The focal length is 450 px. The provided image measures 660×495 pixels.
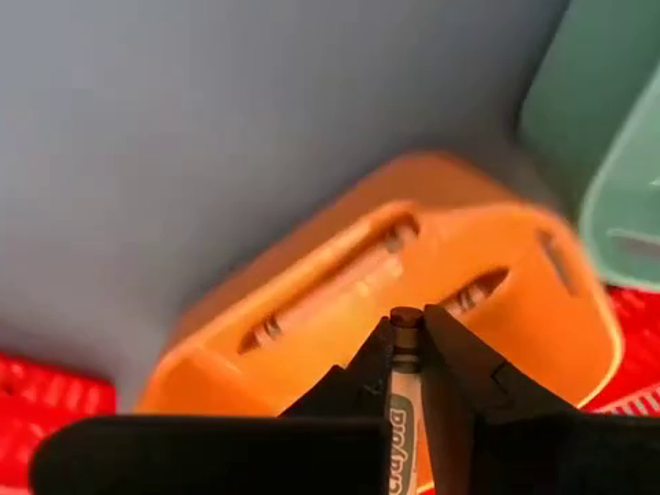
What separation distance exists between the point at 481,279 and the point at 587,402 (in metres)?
0.060

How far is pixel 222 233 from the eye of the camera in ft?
0.544

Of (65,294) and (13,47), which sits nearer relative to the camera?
(13,47)

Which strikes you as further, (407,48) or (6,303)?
(6,303)

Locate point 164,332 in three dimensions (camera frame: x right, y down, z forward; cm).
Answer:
(-6.9, 3.5, 19.1)

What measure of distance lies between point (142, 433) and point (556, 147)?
0.125 m

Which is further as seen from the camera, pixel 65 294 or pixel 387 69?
pixel 65 294

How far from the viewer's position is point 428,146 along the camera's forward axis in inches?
6.04

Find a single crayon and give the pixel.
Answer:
(402, 411)

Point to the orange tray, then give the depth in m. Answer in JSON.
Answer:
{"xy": [371, 297], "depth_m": 0.185}

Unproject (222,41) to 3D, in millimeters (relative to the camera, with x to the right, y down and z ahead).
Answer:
(-30, -58, 129)

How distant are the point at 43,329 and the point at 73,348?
0.046ft

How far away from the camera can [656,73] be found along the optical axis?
0.289 feet

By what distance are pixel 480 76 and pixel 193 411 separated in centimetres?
15.6

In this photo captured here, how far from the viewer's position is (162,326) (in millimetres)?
189

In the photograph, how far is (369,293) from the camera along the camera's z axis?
183 mm

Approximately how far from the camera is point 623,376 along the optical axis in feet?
0.520

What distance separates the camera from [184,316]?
17.8 cm

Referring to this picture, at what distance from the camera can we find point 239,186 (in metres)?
0.156
